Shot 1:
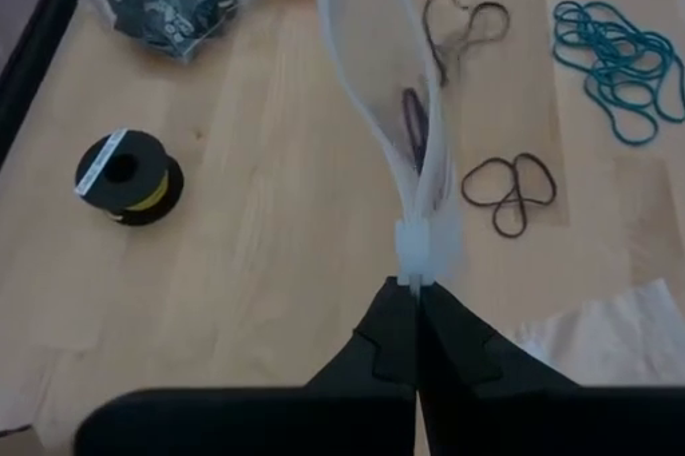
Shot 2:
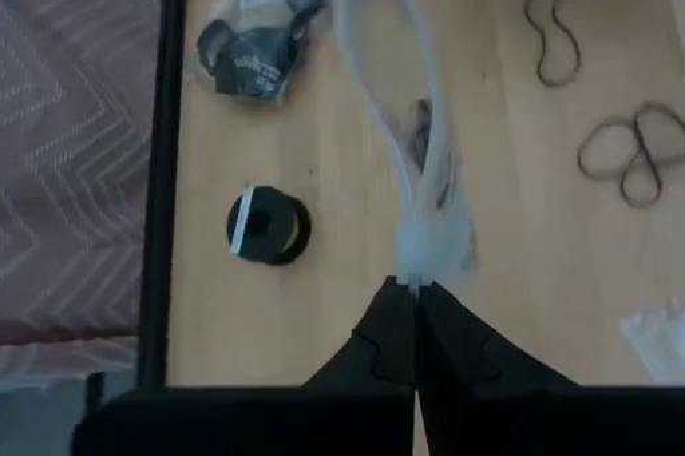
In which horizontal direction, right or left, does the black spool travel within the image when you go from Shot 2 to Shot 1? left
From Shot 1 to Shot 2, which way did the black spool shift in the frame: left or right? right
